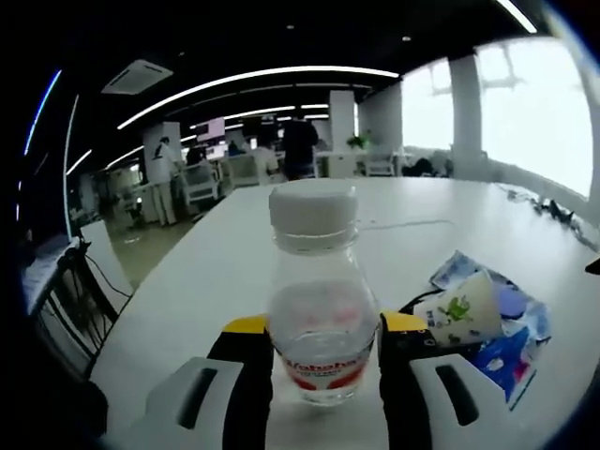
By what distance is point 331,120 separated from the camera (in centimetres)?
497.4

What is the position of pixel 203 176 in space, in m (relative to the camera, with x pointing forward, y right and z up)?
(2.352, -1.605, 0.752)

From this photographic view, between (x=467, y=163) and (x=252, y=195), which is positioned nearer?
(x=252, y=195)

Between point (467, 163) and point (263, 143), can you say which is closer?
point (467, 163)

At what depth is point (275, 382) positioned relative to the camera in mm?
148

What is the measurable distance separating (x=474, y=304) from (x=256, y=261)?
33.7 centimetres

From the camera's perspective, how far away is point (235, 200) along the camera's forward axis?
76.4cm

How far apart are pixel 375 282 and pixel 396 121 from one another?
4902mm

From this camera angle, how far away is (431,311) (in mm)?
151

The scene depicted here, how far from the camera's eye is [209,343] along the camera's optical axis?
18.4 centimetres

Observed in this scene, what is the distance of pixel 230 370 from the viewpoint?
0.172 ft

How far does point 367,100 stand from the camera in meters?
5.15

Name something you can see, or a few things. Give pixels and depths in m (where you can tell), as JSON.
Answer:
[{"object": "blue packets", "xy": [502, 353]}, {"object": "clear plastic bottle", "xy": [318, 305]}, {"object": "cup", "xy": [460, 313], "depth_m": 0.128}]

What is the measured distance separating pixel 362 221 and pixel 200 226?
470 mm

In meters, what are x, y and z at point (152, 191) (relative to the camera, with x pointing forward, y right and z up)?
(2.416, -2.815, 0.661)

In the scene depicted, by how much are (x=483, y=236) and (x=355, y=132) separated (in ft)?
18.35

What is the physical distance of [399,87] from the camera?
343.4 centimetres

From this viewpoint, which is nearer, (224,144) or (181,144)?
(224,144)
